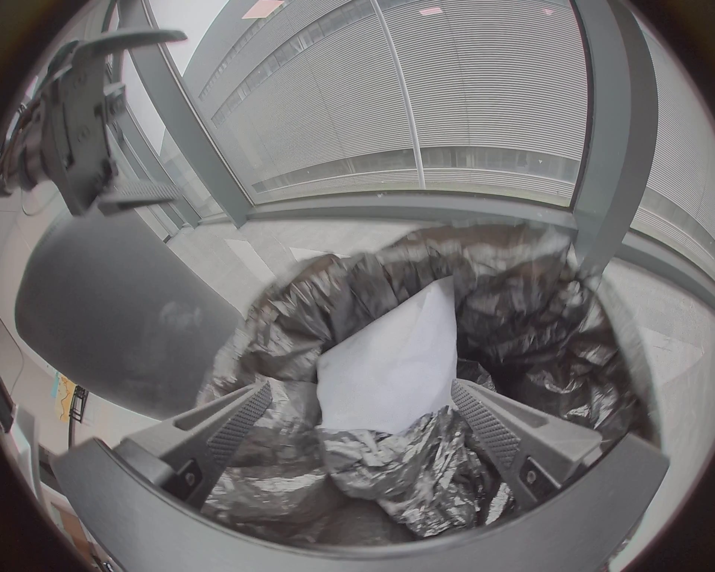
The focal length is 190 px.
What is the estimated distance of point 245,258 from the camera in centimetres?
70.6

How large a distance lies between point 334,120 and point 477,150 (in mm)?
384

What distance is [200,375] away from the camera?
264 mm

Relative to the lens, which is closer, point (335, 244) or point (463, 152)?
point (463, 152)

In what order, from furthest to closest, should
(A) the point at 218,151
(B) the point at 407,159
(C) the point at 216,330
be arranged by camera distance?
(A) the point at 218,151, (B) the point at 407,159, (C) the point at 216,330

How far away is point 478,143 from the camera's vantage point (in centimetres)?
32.1

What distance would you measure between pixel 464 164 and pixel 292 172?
60.3 cm

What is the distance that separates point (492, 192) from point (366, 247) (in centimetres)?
35.6

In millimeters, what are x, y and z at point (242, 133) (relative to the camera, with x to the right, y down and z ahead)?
(-469, -629, 584)

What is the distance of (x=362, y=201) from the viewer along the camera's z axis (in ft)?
1.857

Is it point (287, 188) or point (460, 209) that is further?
point (287, 188)

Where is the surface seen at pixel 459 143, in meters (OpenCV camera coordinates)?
(0.233, -0.328, 0.345)

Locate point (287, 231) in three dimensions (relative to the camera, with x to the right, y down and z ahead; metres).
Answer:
(-0.270, -0.212, 0.705)

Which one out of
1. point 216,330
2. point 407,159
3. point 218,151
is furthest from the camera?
point 218,151

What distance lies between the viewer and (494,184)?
373 millimetres

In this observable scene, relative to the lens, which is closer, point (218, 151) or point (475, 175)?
point (475, 175)

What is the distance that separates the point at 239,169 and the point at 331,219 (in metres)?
0.627

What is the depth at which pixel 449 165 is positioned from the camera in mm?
402

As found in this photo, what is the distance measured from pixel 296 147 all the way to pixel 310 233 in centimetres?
31.2

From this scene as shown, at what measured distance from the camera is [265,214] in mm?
850

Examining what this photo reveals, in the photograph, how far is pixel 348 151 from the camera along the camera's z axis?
0.500 metres

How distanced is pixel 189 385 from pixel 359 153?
679 mm

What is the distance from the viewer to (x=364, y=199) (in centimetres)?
57.0
